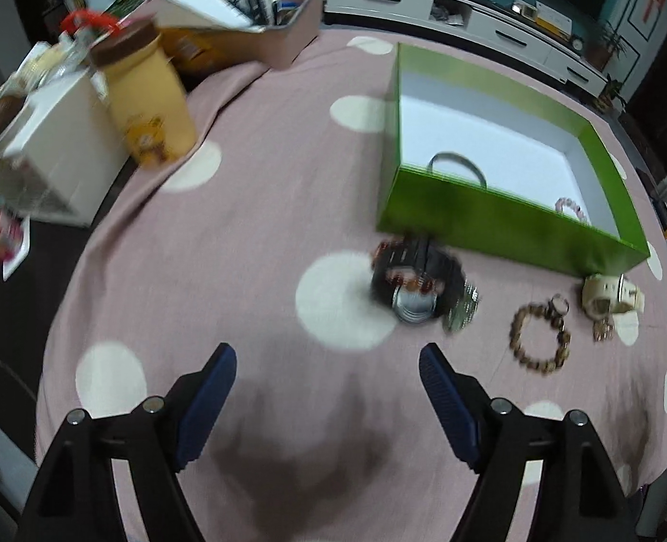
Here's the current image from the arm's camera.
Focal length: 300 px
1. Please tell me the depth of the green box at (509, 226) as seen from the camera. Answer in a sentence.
Measured from the camera, the green box at (509, 226) is 18.1 cm away.
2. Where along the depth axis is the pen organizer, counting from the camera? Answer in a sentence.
Measured from the camera, the pen organizer is 26.7 cm away.
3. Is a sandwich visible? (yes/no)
no
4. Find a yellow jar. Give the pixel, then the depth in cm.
(147, 101), 17.4 cm
